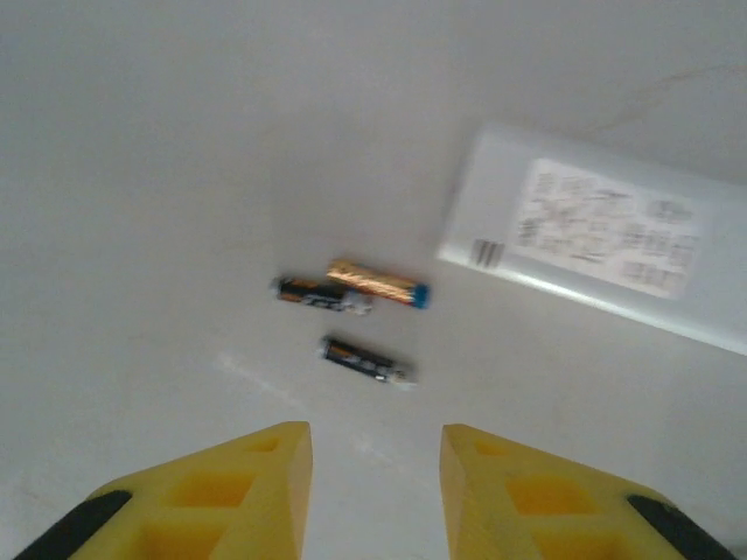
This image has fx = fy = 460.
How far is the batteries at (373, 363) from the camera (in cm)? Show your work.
Physical size ≈ 4.2 cm
Endpoints: (321, 345), (416, 379)
Size in pixels = √((416 - 321)² + (379 - 345)²) = 101 px
Distance from the camera = focal length × physical size / size in pixels = 460 × 4.2 / 101 = 19.1 cm
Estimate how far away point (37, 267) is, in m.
0.22
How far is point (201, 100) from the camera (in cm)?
20.0
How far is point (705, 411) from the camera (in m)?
0.17
